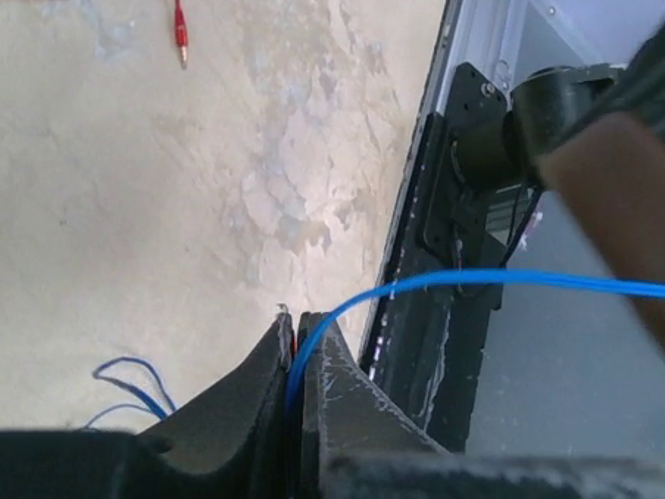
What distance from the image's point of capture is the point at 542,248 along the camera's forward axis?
2.074 ft

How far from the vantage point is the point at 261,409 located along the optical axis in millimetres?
90

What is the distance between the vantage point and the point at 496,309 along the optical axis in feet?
1.857

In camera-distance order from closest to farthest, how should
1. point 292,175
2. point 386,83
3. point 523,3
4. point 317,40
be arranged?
point 292,175 < point 317,40 < point 386,83 < point 523,3

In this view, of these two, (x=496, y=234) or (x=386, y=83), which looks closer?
(x=386, y=83)

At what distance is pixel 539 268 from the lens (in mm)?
621

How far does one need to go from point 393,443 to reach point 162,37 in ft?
1.251

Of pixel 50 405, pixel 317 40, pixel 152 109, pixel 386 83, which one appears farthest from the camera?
pixel 386 83

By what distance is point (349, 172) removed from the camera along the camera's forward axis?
0.490m

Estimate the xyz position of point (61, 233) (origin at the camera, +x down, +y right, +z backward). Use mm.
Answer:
(-9, -148, -346)

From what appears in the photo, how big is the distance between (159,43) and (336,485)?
411mm

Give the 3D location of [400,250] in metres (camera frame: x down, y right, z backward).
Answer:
(0.001, 0.055, -0.508)

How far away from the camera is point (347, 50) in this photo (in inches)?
20.11

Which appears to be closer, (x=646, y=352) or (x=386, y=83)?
(x=386, y=83)

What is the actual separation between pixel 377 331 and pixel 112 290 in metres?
0.205

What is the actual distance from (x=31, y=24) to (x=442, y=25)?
0.389 meters

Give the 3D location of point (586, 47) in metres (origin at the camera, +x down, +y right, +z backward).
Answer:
(-0.250, 0.316, -0.767)

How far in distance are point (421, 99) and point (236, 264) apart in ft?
0.826

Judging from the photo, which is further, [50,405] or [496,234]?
[496,234]

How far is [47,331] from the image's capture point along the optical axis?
0.334m

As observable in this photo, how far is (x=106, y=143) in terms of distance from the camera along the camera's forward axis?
1.215 feet

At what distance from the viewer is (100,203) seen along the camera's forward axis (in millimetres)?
363

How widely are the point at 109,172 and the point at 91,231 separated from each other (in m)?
0.037
